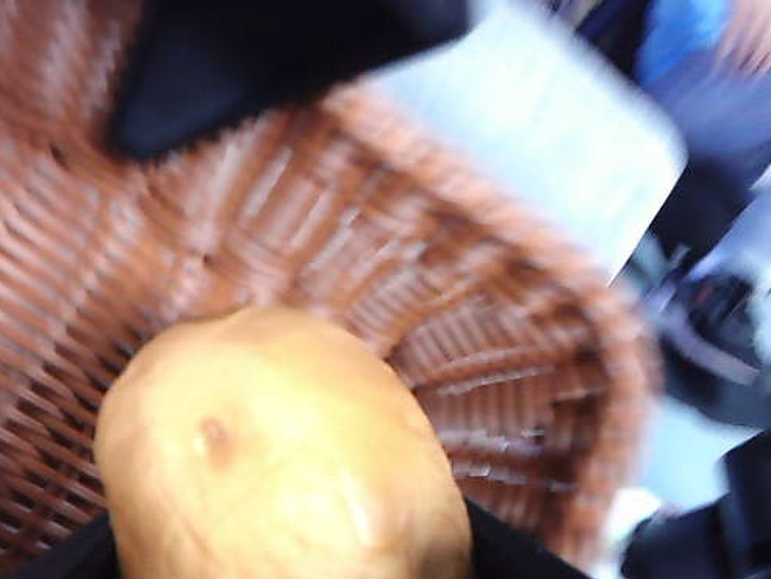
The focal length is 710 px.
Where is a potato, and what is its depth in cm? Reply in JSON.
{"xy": [290, 520], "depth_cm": 8.7}
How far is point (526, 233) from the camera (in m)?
0.188
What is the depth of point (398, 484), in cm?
9.4
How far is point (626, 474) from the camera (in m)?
0.188
